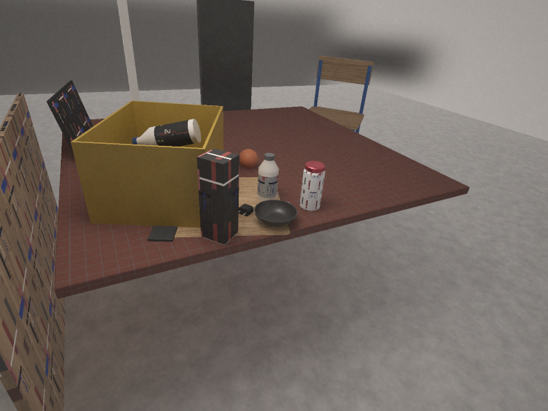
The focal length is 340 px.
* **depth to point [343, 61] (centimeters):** 258.0
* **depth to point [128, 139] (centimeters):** 107.7
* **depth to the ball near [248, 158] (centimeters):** 119.2
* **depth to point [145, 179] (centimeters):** 81.3
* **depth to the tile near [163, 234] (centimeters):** 84.3
